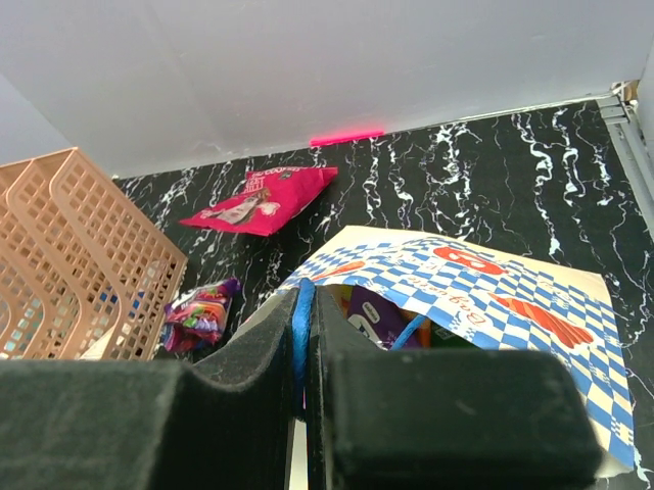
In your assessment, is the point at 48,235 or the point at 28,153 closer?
the point at 48,235

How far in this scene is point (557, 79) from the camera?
682mm

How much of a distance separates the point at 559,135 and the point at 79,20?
2.852 feet

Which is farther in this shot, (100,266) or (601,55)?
(601,55)

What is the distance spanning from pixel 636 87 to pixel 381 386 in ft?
2.815

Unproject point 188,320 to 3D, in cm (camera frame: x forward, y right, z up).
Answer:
(56.7, -19.7, -10.1)

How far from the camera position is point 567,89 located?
69.0 centimetres

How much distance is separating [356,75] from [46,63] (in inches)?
25.00

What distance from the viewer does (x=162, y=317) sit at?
676 mm

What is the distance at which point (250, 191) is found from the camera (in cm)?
70.5

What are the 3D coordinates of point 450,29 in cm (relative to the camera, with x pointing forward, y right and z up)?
(64.7, 19.9, 35.7)

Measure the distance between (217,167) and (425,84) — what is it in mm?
481

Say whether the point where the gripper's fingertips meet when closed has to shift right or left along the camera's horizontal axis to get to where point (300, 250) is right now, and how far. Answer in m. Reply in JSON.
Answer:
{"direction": "left", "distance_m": 0.037}

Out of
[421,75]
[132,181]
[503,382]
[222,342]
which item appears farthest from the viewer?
[132,181]

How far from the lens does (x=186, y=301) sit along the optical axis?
0.626 metres

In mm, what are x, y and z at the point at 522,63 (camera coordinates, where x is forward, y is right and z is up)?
(671, 329, 312)

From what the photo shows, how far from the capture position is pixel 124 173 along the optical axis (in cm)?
103.7

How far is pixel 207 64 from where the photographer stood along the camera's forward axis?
0.762 meters

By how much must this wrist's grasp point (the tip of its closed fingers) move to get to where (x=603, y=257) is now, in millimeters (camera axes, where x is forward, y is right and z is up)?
(354, 357, 5)

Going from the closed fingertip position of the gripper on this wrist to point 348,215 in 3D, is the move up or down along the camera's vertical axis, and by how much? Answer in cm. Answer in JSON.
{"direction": "up", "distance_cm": 7.3}

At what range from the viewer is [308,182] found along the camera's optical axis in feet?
2.253

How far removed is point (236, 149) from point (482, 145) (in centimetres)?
52.9

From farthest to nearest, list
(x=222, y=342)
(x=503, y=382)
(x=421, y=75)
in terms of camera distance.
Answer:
1. (x=421, y=75)
2. (x=222, y=342)
3. (x=503, y=382)

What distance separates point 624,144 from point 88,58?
3.181 ft

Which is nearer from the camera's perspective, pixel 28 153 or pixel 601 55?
pixel 601 55

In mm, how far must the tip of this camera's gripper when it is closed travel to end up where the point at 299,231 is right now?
557

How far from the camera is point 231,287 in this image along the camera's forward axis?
0.648 metres
